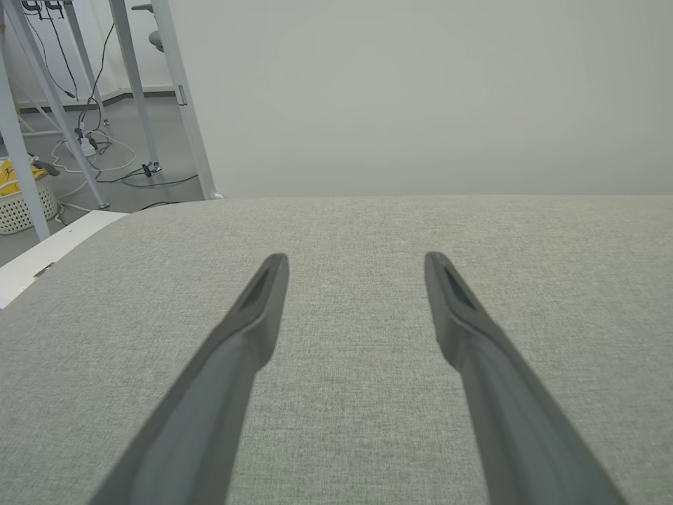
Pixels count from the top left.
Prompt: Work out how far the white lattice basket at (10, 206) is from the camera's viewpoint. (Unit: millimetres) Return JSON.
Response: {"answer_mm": 1122}

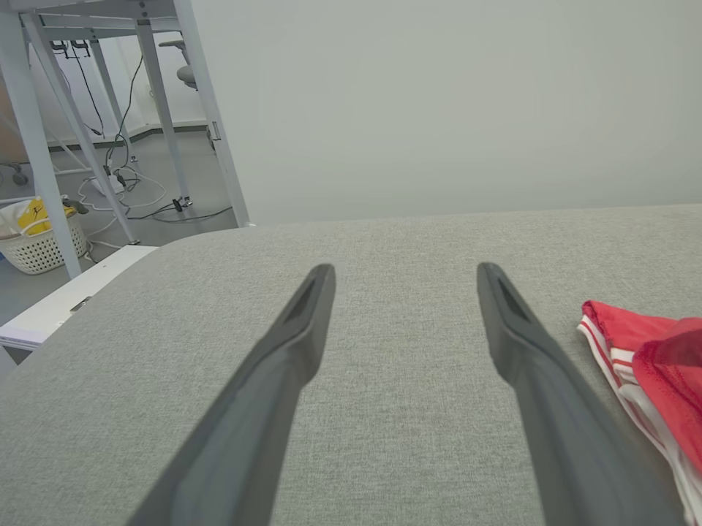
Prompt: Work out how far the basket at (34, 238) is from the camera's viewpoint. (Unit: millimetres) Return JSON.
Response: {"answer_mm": 1240}

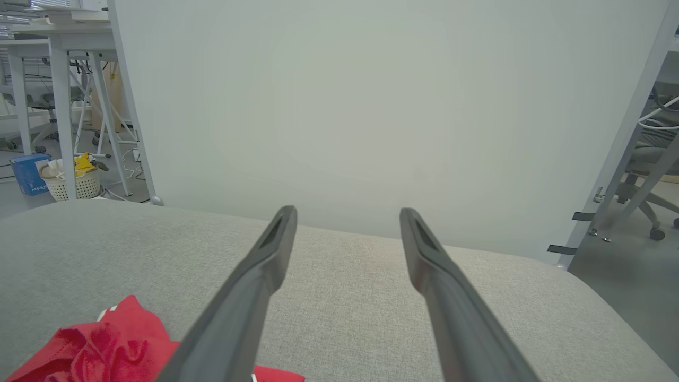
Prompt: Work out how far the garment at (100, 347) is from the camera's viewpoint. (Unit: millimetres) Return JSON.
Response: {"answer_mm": 202}

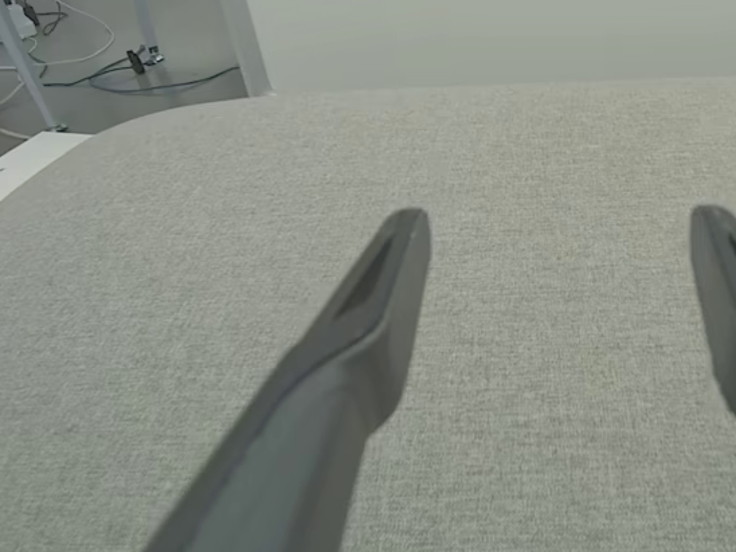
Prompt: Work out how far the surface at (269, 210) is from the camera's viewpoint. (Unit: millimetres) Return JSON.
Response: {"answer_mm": 371}

